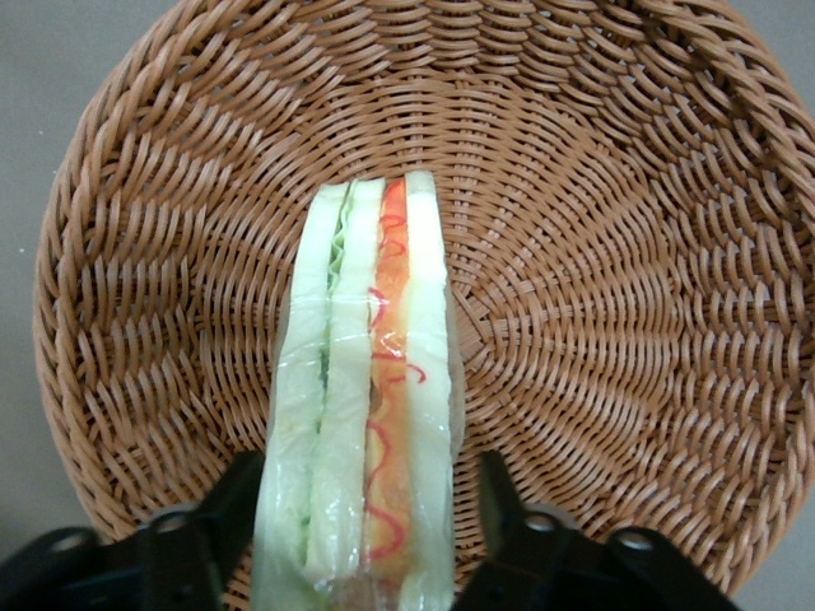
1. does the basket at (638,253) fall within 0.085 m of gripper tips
no
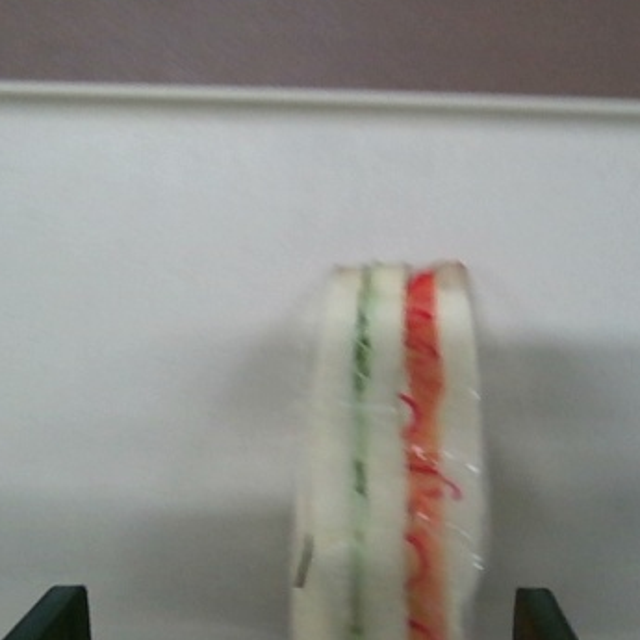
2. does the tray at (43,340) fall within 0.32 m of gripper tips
yes
